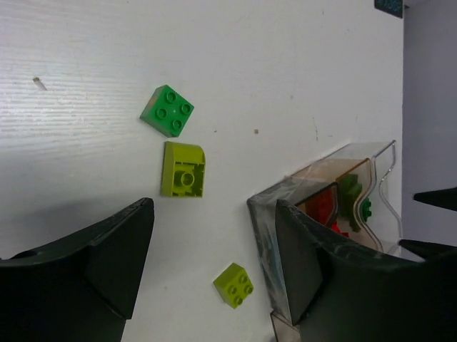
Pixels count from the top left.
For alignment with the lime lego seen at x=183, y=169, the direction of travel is left.
